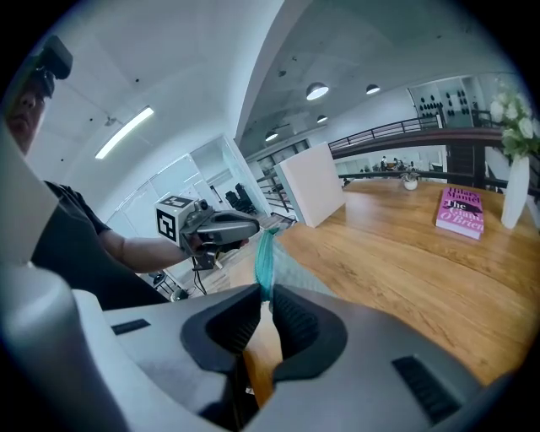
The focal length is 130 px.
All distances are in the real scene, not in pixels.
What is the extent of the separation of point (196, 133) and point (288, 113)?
3916 millimetres

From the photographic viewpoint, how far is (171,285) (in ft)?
7.501

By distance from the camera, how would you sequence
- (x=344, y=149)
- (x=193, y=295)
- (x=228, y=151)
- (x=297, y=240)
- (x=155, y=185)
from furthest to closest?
(x=228, y=151) → (x=155, y=185) → (x=193, y=295) → (x=344, y=149) → (x=297, y=240)

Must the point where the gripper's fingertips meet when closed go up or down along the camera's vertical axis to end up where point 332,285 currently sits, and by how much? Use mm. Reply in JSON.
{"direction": "down", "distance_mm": 122}

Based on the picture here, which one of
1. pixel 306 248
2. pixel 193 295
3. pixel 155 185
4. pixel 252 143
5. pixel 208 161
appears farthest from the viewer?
pixel 252 143

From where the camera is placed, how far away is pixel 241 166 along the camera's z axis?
2.806 m

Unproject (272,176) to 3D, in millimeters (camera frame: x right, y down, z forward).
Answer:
(50, -820, 2307)

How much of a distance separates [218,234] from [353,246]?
0.398 metres

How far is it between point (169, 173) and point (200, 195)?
0.899 meters

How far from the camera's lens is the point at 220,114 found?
2.308m

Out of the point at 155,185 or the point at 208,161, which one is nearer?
the point at 155,185

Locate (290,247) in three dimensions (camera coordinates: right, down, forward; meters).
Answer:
(0.090, 0.115, 0.530)

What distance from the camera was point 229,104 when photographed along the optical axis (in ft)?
5.802

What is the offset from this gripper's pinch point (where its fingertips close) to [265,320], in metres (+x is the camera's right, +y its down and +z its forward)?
(-0.004, 0.224, 0.195)

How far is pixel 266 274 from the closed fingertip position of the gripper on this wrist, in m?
0.011

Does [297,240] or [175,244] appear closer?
[175,244]

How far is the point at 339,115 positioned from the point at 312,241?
6.941 meters

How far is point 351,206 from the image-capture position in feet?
1.810

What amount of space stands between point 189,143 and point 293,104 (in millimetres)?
3986

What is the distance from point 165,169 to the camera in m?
2.264

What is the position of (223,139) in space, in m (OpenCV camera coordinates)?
(-1.089, -1.910, 2.611)

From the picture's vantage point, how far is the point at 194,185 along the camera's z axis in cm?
255.1

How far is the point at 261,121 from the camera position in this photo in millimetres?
4243

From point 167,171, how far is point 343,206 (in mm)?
3321

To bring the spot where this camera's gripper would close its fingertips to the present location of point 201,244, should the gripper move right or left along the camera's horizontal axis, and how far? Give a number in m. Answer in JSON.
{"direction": "left", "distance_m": 0.121}

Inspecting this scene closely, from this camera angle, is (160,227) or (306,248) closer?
(160,227)

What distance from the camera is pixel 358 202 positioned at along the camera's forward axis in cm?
54.8
